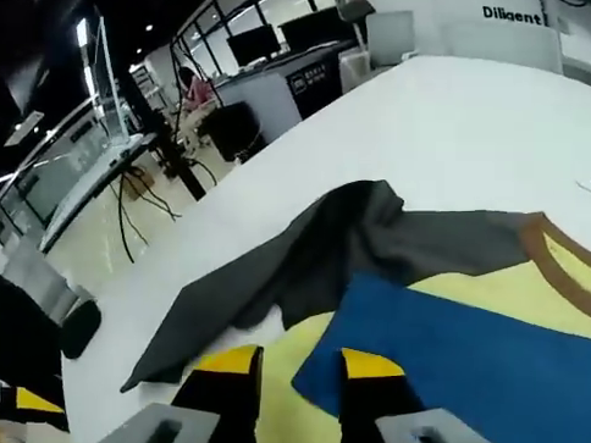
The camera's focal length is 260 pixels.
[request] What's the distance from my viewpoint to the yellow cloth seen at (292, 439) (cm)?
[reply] About 11 cm from the camera.
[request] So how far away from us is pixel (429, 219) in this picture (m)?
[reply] About 0.19 m from the camera.
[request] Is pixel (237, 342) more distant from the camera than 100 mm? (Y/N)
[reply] Y.
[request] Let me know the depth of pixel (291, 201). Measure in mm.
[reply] It's 284 mm away.
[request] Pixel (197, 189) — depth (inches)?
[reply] Close to 25 in.
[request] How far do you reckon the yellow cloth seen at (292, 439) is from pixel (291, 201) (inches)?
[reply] I'd say 9 in.
